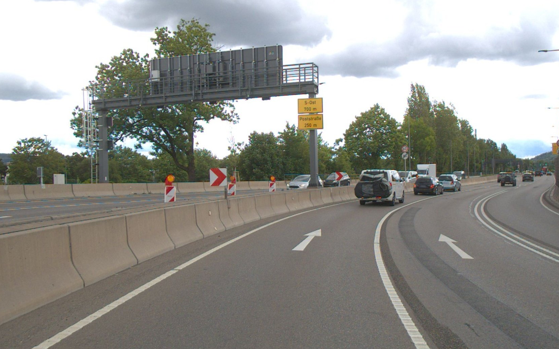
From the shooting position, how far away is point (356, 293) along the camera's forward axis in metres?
7.41

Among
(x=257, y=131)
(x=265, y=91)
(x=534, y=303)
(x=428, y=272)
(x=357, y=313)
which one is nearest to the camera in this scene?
(x=357, y=313)

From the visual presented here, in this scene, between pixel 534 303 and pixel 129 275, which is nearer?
pixel 534 303

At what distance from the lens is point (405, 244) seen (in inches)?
516

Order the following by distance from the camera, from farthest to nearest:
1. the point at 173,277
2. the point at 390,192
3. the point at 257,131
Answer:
the point at 257,131 > the point at 390,192 > the point at 173,277

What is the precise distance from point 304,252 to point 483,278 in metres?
3.77

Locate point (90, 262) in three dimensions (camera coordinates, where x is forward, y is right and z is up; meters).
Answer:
(7.80, -2.68, -1.19)

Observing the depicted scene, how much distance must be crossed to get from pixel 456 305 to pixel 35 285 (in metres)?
5.03

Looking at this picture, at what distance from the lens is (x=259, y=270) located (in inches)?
360

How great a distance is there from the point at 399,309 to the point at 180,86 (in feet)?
96.7

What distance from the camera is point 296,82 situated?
30.2 meters

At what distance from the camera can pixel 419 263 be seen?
10.2 metres

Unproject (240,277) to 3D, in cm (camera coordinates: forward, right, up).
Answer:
(841, -59, -151)

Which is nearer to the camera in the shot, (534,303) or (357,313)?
(357,313)

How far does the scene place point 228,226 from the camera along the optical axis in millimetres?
15515

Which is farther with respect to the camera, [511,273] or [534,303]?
[511,273]

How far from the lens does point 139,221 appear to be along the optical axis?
9900 millimetres

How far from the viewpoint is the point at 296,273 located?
28.8ft

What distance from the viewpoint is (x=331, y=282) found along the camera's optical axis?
8238 mm

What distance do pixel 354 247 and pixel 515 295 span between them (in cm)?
511

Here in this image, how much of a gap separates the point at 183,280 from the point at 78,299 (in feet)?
5.48

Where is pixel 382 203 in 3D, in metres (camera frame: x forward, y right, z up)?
(30.60, 5.80, -1.56)

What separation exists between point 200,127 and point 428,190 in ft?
79.5
